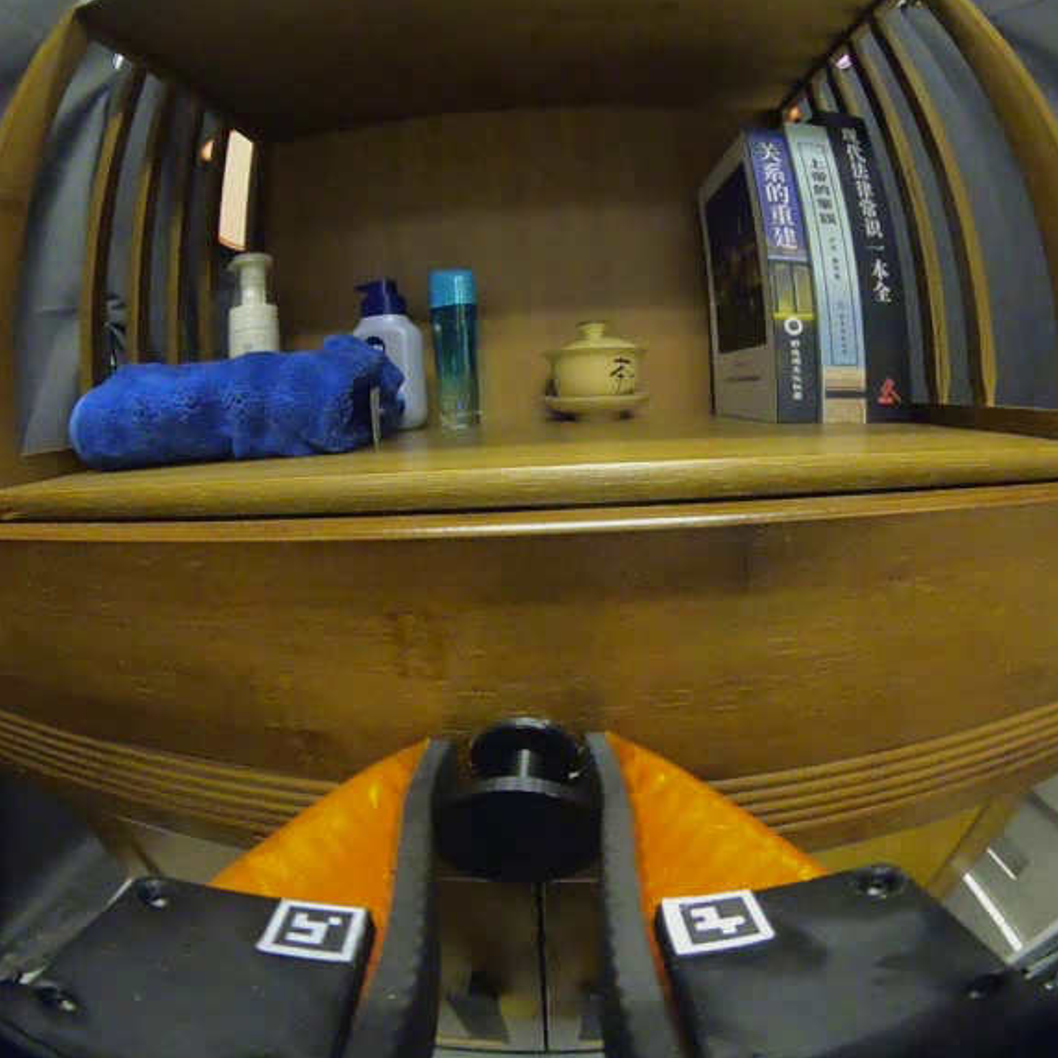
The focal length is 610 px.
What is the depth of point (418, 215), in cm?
52.4
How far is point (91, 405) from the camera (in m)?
0.271
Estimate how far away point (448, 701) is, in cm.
15.7
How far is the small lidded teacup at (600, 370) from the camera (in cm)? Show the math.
True span: about 7.2 cm
Edges: (550, 370), (640, 370)
Span in pixels = 640 - 550 = 90 px
Depth = focal length * true span / span in pixels = 610 * 7.2 / 90 = 48.8 cm
